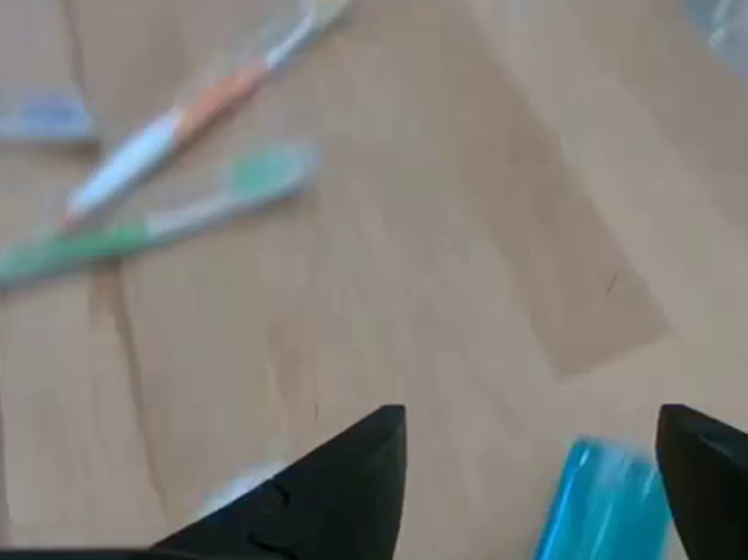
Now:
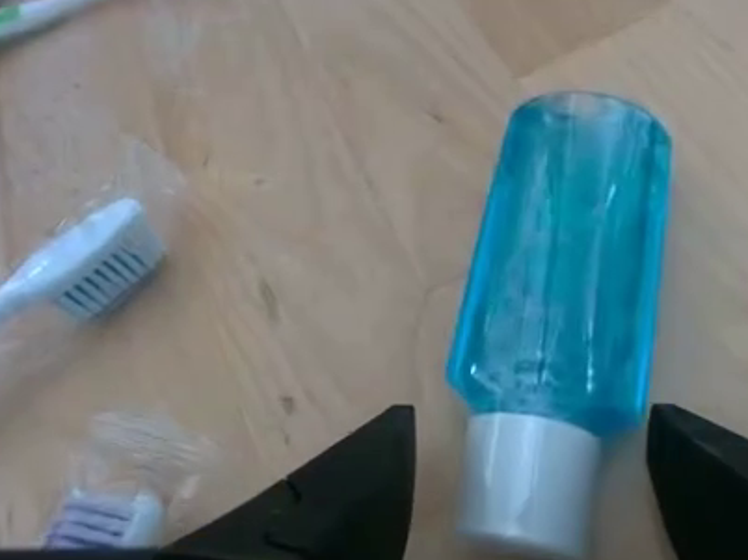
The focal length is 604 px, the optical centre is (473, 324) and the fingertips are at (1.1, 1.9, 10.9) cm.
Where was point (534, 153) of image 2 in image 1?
[571, 491]
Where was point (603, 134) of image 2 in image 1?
[611, 479]
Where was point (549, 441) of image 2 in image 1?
out of view
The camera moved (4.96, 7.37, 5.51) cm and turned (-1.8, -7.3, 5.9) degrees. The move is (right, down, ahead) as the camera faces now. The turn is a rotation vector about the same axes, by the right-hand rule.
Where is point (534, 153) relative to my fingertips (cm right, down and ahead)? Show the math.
Same point in image 1: (571, 491)
Lens distortion: small
With the camera's turn undone = (571, 491) rotated by (1.8, 7.3, -5.9) degrees = (667, 460)
Parallax in y = 460 − 153 = 307 px
Pixels from centre = 460 − 324 = 136 px
Depth = (focal length × move down − pixels from centre × move ahead) / parallax = (604 × 7.37 − 136 × 5.51) / 307 = (4451.48 − 749.36) / 307 = 3702.12 / 307 = 12.1 cm
Right of the camera = (x − centre x) × depth / focal length = (534 − 473) × 12.1 / 604 = 1.2 cm
Down from the camera = (y − centre y) × depth / focal length = (153 − 324) × 12.1 / 604 = -3.4 cm
Offset = (right, down, depth) − fingertips = (1.2, -3.4, 12.1) − (1.1, 1.9, 10.9) = (0.1, -5.3, 1.2) cm
Between the fingers? no
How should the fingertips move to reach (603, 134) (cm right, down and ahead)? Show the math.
Same point in image 1: (611, 479)
Lens distortion: small
With the camera's turn undone = (611, 479) rotated by (1.8, 7.3, -5.9) degrees = (708, 445)
Parallax in y = 445 − 134 = 311 px
Pixels from centre = 445 − 324 = 121 px
Depth = (focal length × move down − pixels from centre × move ahead) / parallax = (604 × 7.37 − 121 × 5.51) / 311 = (4451.48 − 666.71) / 311 = 3784.77 / 311 = 12.2 cm
Right of the camera = (x − centre x) × depth / focal length = (603 − 473) × 12.2 / 604 = 2.6 cm
Down from the camera = (y − centre y) × depth / focal length = (134 − 324) × 12.2 / 604 = -3.8 cm
Offset = (right, down, depth) − fingertips = (2.6, -3.8, 12.2) − (1.1, 1.9, 10.9) = (1.5, -5.7, 1.3) cm
Between the fingers? no
